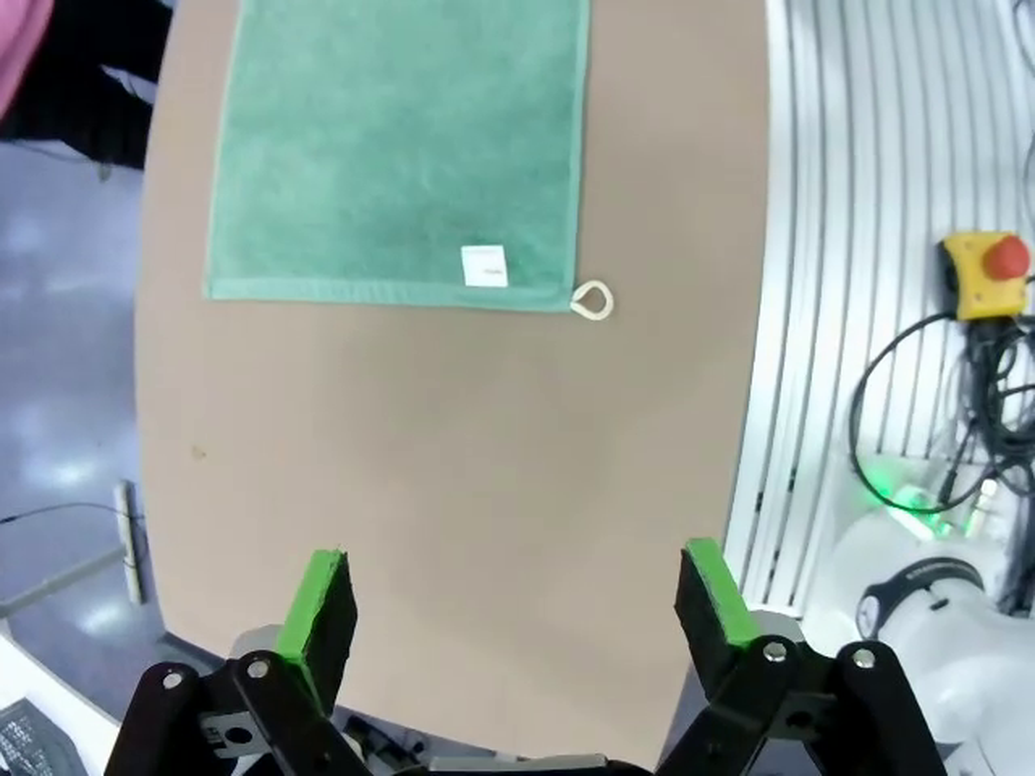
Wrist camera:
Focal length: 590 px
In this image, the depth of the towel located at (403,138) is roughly 43.4 centimetres.
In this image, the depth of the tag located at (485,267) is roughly 43.7 centimetres.
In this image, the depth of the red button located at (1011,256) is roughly 36.2 centimetres.
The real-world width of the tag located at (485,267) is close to 3.3 centimetres.
